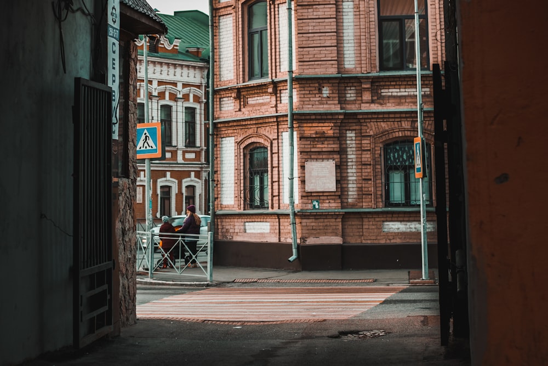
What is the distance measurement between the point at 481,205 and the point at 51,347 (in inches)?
182

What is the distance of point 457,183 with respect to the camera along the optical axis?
26.1ft

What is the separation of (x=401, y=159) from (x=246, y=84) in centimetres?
483

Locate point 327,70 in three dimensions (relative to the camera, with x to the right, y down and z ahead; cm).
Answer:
(144, -299, 2009)

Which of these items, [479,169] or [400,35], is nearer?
[479,169]

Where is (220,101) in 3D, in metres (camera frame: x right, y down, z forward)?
(-1.59, -2.40, 22.23)

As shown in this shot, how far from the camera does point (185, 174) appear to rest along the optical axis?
42750 mm

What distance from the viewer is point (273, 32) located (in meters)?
21.0

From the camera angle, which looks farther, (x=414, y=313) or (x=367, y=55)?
(x=367, y=55)

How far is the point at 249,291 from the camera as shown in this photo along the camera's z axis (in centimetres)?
1567

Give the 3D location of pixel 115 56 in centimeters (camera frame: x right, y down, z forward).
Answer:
(-190, -151, 904)

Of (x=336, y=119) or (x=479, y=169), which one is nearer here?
(x=479, y=169)

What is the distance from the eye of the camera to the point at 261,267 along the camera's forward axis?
20859mm

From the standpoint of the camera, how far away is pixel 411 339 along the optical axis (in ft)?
28.2

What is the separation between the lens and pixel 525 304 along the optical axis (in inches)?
185

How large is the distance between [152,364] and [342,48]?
14.2 meters

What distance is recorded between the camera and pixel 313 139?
790 inches

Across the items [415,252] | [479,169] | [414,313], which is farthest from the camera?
[415,252]

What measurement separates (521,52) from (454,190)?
10.9ft

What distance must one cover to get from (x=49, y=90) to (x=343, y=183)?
13.3 metres

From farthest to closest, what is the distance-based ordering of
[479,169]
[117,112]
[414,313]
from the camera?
[414,313] → [117,112] → [479,169]

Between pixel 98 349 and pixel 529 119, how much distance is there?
17.8ft

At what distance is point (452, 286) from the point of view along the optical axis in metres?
8.02
